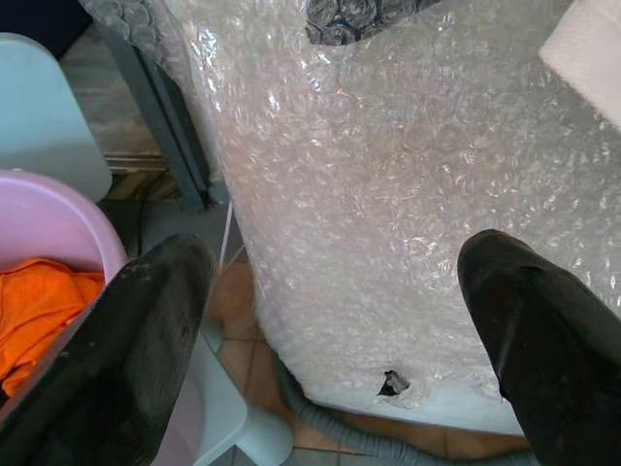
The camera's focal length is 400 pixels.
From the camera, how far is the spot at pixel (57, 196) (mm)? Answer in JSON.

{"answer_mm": 303}

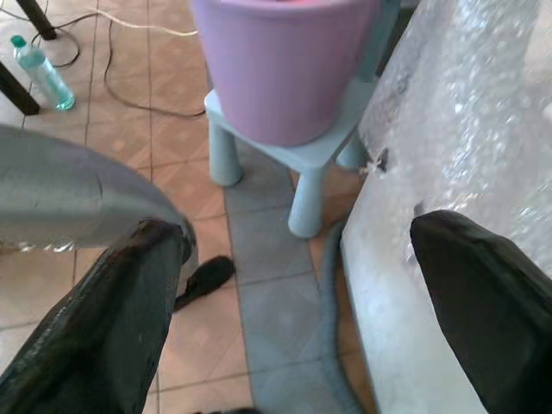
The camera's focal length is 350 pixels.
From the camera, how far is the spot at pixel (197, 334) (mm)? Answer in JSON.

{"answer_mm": 779}

